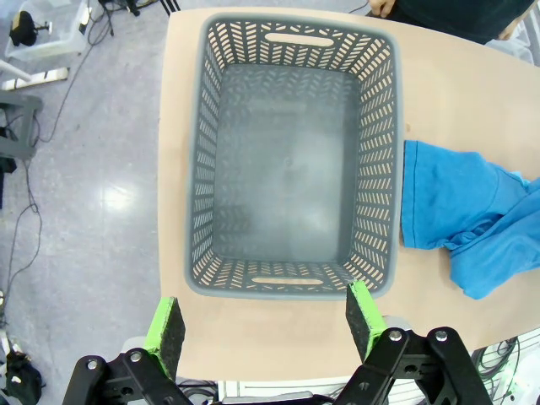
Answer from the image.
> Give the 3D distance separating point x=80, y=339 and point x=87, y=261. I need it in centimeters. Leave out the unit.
46.5
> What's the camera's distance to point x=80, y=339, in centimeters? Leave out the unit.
130.4
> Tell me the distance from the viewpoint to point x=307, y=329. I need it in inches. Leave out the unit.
17.3
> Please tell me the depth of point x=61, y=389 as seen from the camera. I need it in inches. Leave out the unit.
51.9
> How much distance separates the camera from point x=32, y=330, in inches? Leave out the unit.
51.0
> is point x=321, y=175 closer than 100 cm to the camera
Yes
